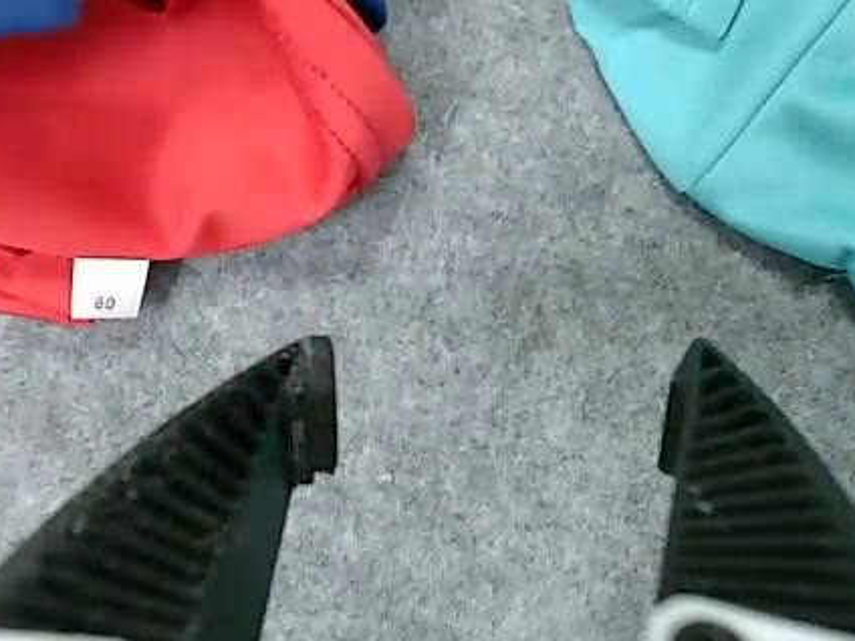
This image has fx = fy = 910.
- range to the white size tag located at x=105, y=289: 20.2 centimeters
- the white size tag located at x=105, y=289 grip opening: 1.5 centimeters
